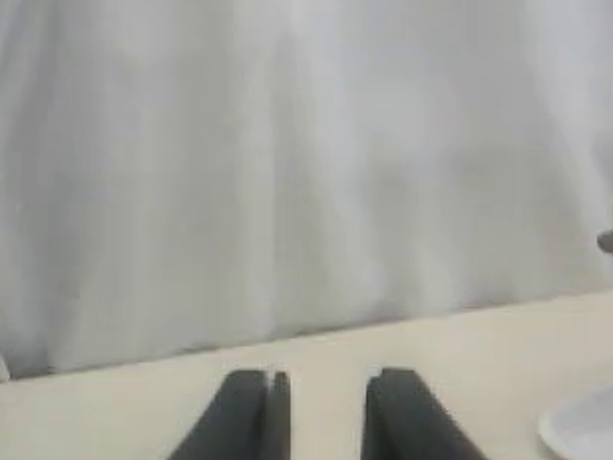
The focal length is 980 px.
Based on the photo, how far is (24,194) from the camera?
2.288ft

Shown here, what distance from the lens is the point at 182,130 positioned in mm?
680

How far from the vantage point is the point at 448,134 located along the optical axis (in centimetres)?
70.3

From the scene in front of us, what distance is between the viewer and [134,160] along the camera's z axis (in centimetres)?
68.4

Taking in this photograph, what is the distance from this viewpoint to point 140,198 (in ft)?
2.282

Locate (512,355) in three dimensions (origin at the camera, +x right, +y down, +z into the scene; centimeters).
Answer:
(14.0, 8.5, 66.3)

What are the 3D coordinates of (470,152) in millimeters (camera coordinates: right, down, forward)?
(119, -56, 708)

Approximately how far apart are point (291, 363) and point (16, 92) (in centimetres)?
26.5

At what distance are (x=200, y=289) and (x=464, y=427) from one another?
0.768ft

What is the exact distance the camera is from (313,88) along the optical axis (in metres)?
0.673

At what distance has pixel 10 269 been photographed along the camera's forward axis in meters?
0.716

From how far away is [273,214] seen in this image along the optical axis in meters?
0.709

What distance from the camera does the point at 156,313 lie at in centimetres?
73.1

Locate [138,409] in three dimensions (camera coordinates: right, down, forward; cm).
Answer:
(-11.4, 12.2, 67.3)

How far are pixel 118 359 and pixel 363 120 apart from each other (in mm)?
258

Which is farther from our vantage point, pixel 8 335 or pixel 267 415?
pixel 8 335

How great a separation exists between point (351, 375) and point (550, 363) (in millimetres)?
133

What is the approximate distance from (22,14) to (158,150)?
0.406 ft

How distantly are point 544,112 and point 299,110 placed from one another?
176 millimetres

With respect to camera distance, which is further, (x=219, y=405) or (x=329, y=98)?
(x=329, y=98)
